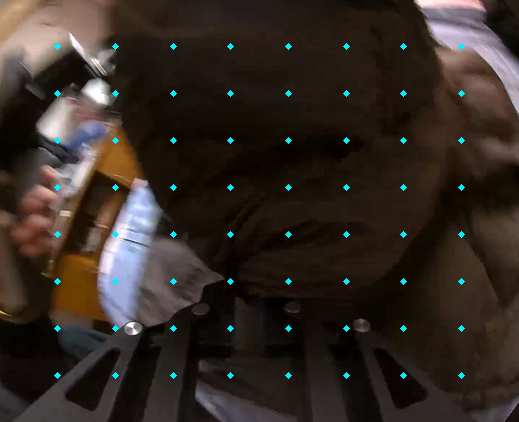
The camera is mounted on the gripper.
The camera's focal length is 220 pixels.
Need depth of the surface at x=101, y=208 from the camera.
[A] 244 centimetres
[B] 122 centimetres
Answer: B
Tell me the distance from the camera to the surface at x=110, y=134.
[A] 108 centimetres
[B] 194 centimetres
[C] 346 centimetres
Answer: A
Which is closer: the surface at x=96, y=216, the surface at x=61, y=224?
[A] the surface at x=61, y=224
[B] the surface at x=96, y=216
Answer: A
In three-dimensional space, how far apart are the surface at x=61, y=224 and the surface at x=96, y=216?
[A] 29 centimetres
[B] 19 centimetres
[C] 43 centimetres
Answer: A
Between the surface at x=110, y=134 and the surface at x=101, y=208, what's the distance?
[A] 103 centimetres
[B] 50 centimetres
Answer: B
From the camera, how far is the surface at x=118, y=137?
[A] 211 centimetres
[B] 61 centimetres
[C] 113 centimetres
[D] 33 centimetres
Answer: C
